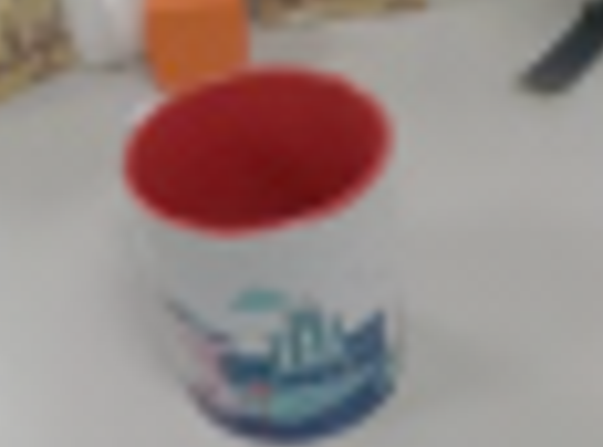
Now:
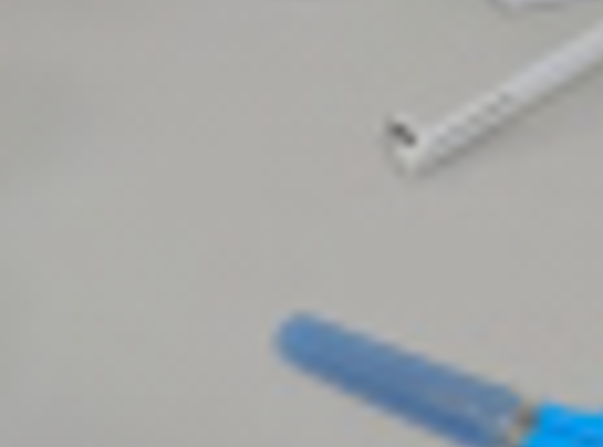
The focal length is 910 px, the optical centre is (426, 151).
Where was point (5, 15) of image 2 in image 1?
[487, 154]
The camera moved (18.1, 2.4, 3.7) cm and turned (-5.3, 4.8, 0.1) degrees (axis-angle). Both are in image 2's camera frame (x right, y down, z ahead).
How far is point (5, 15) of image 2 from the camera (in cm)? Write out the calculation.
Match in image 1: (487, 154)
Lens distortion: too large to triangulate
Estimated depth ≈ 37.2 cm
